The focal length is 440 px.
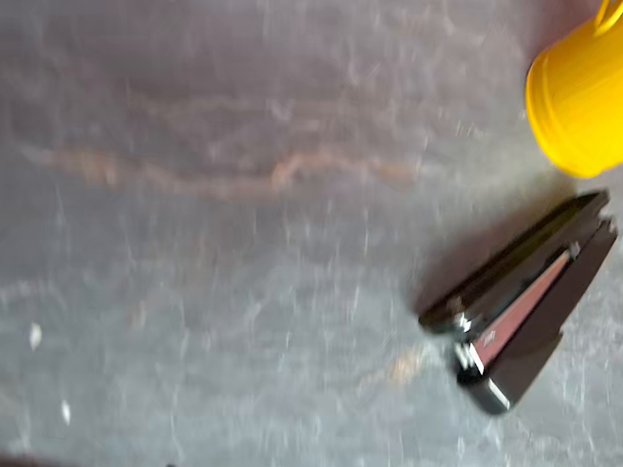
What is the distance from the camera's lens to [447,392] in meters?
0.232

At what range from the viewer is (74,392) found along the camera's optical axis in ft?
0.637

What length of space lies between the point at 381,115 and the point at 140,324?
0.153 m

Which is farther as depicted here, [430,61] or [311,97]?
[430,61]

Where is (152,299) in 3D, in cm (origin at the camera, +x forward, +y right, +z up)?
(20.6, -6.2, -2.6)

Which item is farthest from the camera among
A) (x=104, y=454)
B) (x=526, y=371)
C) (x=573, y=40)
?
(x=573, y=40)

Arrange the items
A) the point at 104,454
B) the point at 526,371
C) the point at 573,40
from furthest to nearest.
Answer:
the point at 573,40 > the point at 526,371 > the point at 104,454

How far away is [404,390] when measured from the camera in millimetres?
226

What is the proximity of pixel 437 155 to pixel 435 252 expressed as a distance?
5.5cm

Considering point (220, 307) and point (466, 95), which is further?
point (466, 95)

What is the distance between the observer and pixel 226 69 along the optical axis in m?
0.232

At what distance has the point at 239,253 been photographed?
0.715ft

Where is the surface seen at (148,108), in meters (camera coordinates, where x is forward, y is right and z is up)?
(0.220, -0.067, 0.051)

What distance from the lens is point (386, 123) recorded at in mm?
251

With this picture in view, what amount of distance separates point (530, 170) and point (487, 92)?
57 millimetres

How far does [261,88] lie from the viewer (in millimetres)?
235

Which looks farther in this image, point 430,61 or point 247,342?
point 430,61

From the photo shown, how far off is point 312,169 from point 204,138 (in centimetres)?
5.1

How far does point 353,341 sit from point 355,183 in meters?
0.077

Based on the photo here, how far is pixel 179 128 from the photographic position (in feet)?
0.727

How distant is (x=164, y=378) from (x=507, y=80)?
0.256m

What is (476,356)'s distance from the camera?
21.4cm

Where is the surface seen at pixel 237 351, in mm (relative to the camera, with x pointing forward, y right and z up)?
(210, -30, -49)
